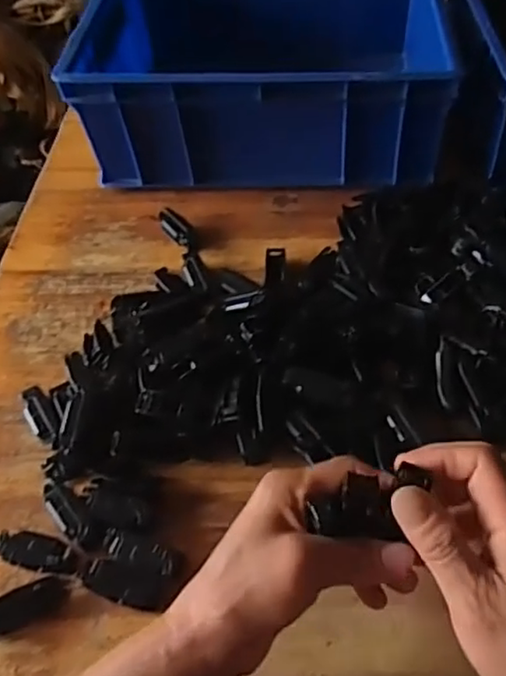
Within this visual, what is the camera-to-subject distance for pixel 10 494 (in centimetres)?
43.5

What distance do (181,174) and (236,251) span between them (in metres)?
0.102

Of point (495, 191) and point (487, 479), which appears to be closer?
point (487, 479)

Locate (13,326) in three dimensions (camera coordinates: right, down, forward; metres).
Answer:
(-0.189, -0.013, 0.516)

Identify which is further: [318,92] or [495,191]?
[495,191]

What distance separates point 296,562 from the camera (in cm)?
28.0

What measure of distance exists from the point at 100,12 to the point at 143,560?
482 mm

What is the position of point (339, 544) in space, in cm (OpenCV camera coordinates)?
(4.1, 9.1, 28.7)

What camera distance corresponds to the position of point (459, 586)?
0.891 feet

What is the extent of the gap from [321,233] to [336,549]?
0.317 m

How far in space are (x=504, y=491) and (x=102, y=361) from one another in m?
0.296

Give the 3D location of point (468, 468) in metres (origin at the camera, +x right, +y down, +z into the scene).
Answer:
(0.106, 0.062, 0.297)

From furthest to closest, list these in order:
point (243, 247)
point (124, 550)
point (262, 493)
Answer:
point (243, 247) > point (124, 550) > point (262, 493)

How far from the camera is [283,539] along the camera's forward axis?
0.289 metres

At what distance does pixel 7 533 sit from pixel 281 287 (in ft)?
0.814

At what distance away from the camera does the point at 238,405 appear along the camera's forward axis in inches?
16.60

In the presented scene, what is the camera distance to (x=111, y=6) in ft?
1.941

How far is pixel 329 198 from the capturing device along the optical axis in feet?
1.853

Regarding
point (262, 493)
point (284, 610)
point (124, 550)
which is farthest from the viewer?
point (124, 550)

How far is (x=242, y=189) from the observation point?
0.598 meters

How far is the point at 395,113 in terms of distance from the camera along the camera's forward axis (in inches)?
19.58

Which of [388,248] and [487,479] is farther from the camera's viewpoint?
[388,248]

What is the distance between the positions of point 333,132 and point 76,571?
15.13 inches
